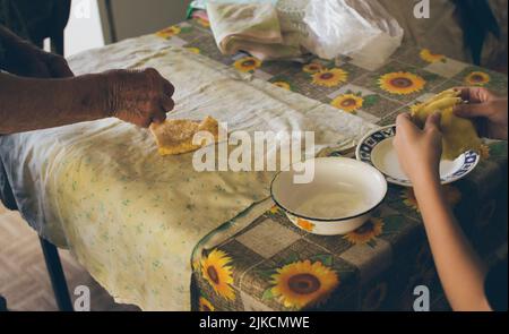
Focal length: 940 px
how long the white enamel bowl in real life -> Taking its longest dimension, the white enamel bowl measures about 0.20 m.
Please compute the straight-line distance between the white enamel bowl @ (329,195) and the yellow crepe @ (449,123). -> A string stretched from the white enamel bowl @ (329,195) to the yellow crepe @ (449,123) would measure 0.25 m.
